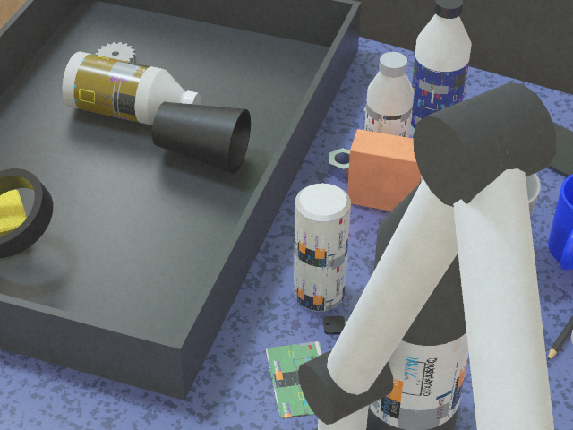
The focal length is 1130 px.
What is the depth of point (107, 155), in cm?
131.6
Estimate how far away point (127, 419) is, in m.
1.046
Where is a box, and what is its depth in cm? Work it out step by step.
Position in the image: (381, 169)
Opposite edges: (377, 207), (390, 135)
Size in pixels = sqrt((390 - 377)^2 + (207 - 135)^2) = 73 px
Real size: about 8.4 cm
Depth = focal length * real size / size in pixels = 1130 * 8.4 / 73 = 130.0 cm
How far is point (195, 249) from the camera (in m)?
1.205
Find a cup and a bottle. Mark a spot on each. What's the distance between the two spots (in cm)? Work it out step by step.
Cup: at (203, 133), depth: about 125.4 cm
Bottle: at (120, 88), depth: about 131.6 cm
Offset across the image: about 11.7 cm
Depth offset = 131.6 - 125.4 = 6.2 cm
Distance = sqrt(offset across the image^2 + depth offset^2) = sqrt(11.7^2 + 6.2^2) = 13.2 cm
